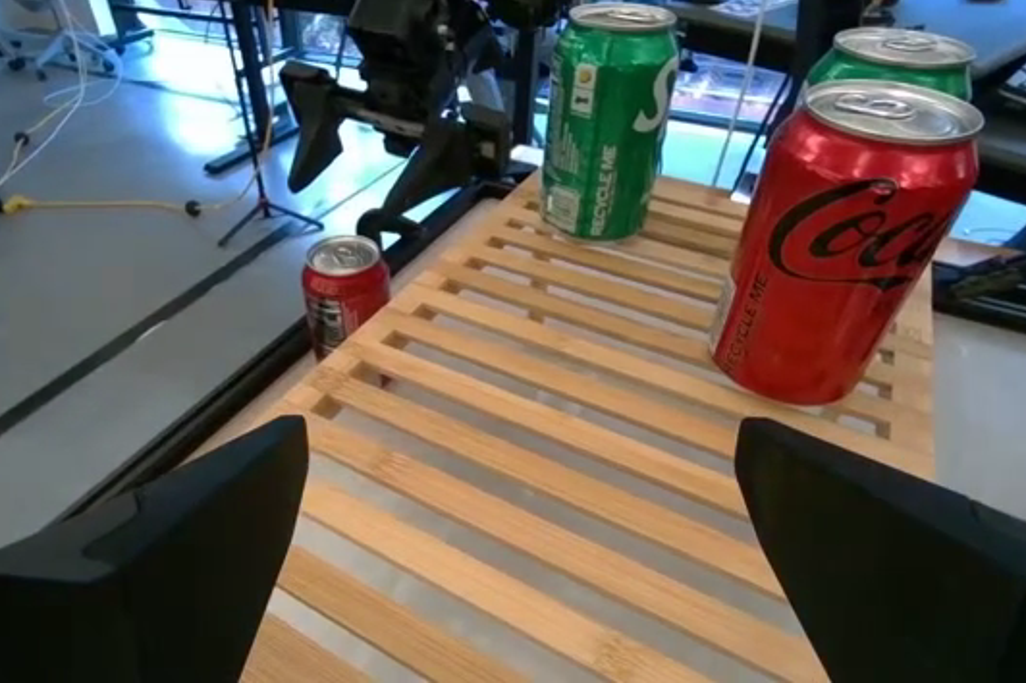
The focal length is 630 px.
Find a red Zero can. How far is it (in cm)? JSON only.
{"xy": [863, 190], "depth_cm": 20.4}
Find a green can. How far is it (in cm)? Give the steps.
Location: (616, 56)
Opposite edges: (550, 114), (663, 128)
Size in the image = √((663 - 550)² + (128 - 114)²) = 114 px
True size ≈ 6.1 cm
Distance from the camera = focal length · true size / size in the image = 630 · 6.1 / 114 = 33.7 cm
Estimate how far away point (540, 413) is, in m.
0.268
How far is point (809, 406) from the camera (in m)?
0.270
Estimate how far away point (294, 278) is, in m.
2.177
